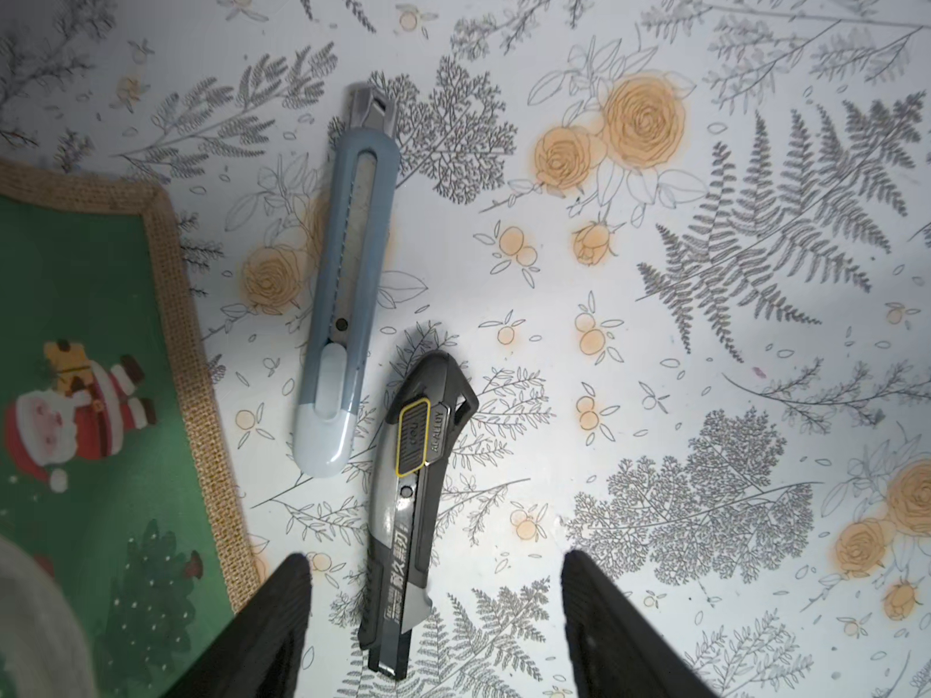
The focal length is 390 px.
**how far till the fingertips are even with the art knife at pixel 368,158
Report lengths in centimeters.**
12.9

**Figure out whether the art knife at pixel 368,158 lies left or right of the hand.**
left

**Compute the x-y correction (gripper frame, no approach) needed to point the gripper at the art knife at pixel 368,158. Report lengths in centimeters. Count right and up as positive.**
[-2.8, 7.9]

